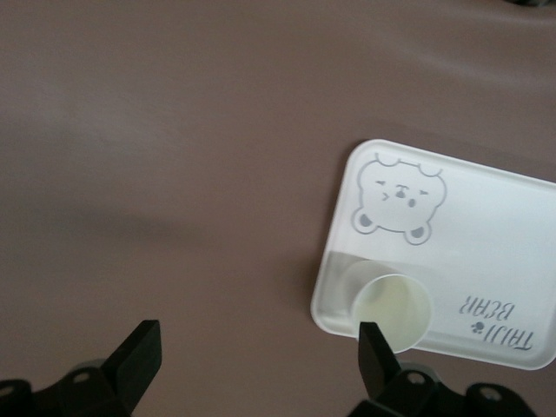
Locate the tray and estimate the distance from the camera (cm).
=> x=486, y=226, 38.1 centimetres
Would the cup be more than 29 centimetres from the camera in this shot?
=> Yes.
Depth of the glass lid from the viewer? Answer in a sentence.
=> I can't see the glass lid here.
